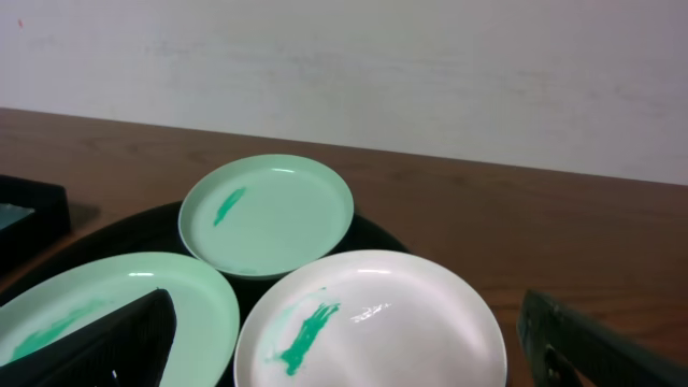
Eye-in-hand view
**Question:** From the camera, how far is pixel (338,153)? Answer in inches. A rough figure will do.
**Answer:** 23 in

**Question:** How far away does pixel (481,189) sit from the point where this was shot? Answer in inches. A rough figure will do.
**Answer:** 19 in

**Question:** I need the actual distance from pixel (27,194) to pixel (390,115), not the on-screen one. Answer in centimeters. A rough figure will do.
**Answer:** 49 cm

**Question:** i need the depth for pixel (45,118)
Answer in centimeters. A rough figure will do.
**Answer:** 67 cm

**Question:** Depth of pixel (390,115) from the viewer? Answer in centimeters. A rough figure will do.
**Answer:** 57 cm

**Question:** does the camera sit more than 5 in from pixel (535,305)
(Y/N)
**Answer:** N

